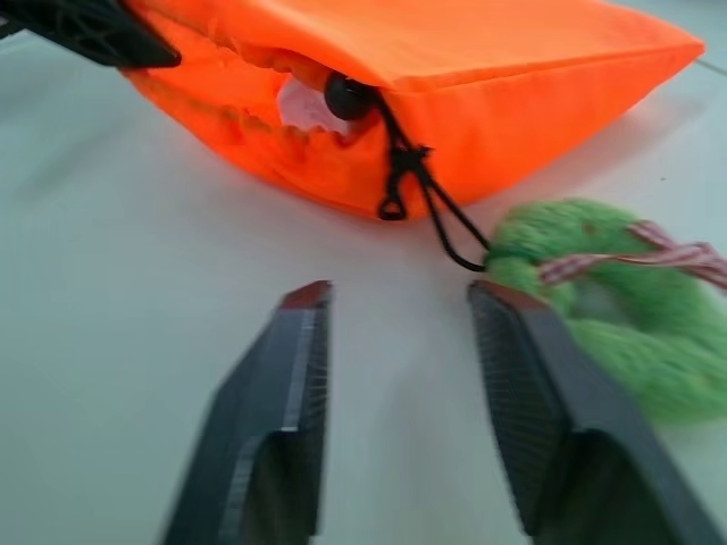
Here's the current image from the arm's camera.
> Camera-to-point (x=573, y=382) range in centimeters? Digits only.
6
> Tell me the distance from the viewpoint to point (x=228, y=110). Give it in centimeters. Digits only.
17
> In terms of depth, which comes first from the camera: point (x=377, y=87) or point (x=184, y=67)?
point (x=377, y=87)
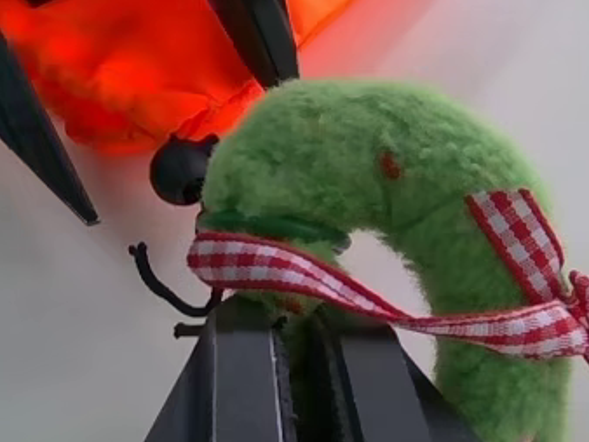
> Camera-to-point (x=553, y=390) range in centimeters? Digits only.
9
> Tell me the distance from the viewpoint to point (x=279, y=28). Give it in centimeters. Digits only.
18
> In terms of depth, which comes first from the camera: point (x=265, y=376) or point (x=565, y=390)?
point (x=265, y=376)
